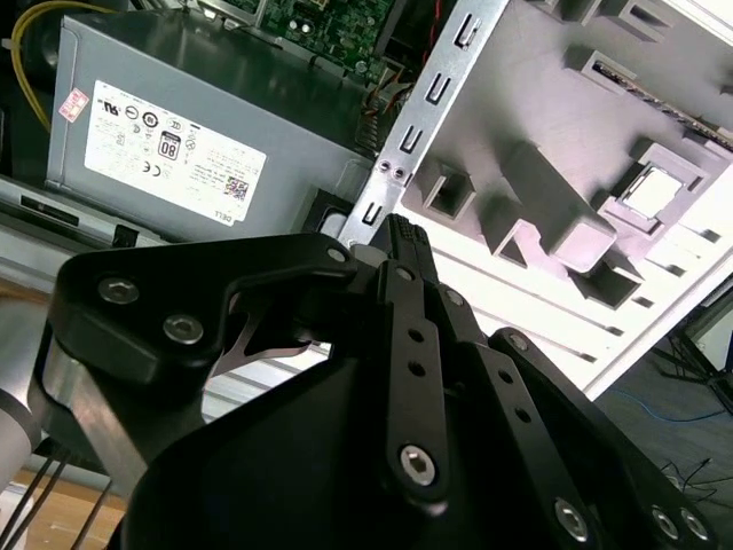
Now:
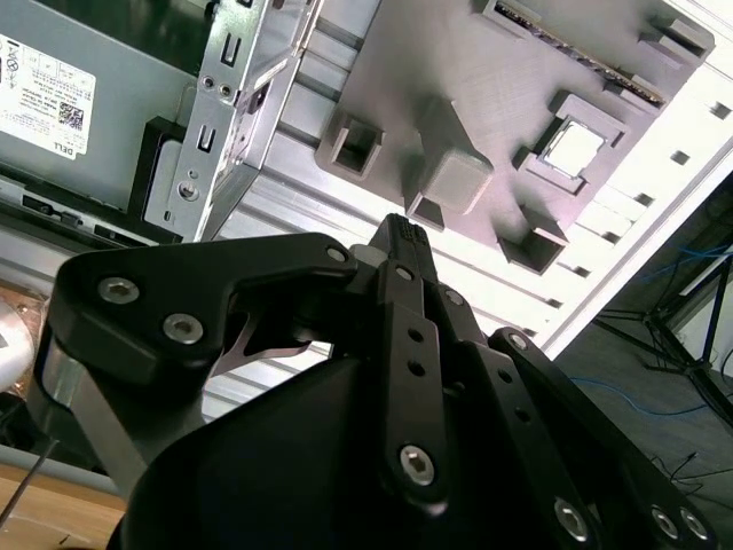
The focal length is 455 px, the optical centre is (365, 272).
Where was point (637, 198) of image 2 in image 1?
[703, 234]
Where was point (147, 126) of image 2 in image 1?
[313, 200]
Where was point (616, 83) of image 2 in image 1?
[698, 132]
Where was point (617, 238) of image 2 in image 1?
[682, 272]
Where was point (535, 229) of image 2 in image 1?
[614, 268]
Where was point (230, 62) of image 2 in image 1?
[409, 150]
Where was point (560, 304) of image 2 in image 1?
[621, 332]
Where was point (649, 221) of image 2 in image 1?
[715, 257]
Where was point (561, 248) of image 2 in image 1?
[637, 285]
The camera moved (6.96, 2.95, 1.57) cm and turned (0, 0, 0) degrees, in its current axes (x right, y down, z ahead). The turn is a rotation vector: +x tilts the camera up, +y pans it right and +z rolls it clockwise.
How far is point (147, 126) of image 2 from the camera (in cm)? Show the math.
In image 1: (313, 200)
Lens distortion: small
Corrected for the turn = (313, 200) rotated by (0, 0, 0) degrees = (313, 200)
Disparity in x = 313 - 147 = 166 px
Pixels from centre = 313 - 365 = -52 px
Depth = (focal length * move right - pixels from centre * move ahead) / disparity = (455 * 6.96 - (-52) * 1.57) / 166 = (3166.8 - (-81.64)) / 166 = 3248.44 / 166 = 19.6 cm
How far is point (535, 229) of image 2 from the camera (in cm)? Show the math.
In image 1: (614, 268)
Lens distortion: small
Corrected for the turn = (614, 268) rotated by (0, 0, 0) degrees = (614, 268)
Disparity in x = 614 - 535 = 79 px
Pixels from centre = 614 - 365 = 249 px
Depth = (focal length * move right - pixels from centre * move ahead) / disparity = (455 * 6.96 - 249 * 1.57) / 79 = (3166.8 - 390.93) / 79 = 2775.87 / 79 = 35.1 cm
